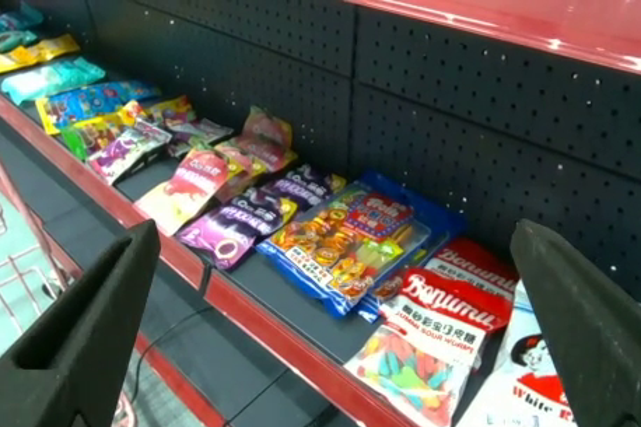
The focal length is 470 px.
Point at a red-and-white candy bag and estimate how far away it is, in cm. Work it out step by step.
Position in the image: (416, 357)
Opposite edges: (383, 323), (471, 368)
Apparent size = sqrt((471 - 383)^2 + (368 - 323)^2) = 99 px
Real size ≈ 10.4 cm
Distance = focal length * real size / apparent size = 470 * 10.4 / 99 = 49.4 cm
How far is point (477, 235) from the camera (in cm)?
66.4
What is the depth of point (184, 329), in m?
1.06
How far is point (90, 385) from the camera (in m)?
0.09
